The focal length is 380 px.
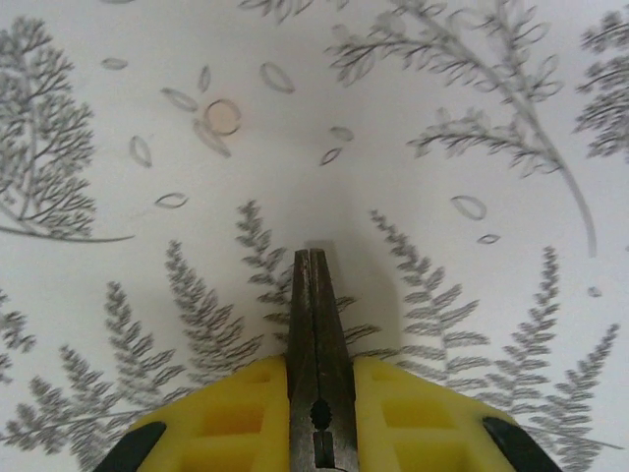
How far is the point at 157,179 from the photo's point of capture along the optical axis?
0.279 ft

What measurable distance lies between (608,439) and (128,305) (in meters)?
0.131

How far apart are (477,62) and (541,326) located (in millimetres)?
65

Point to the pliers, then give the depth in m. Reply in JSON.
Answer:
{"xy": [313, 296], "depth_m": 0.084}

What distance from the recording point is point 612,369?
9.9cm

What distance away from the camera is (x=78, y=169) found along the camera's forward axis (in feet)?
0.276

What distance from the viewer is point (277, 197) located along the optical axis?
0.087 metres

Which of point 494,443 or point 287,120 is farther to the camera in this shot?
point 287,120

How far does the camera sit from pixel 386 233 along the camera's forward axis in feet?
0.292

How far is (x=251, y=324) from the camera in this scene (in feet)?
0.305

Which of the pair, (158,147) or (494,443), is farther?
(158,147)

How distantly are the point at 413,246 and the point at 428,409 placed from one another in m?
0.036

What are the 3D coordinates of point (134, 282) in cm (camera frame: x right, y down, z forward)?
(-4.3, 1.1, 9.0)

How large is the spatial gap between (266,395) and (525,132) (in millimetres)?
79

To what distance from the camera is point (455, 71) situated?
0.269 feet

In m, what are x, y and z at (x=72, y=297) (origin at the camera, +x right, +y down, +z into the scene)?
(-0.058, 0.014, 0.090)

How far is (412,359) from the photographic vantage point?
0.316 ft
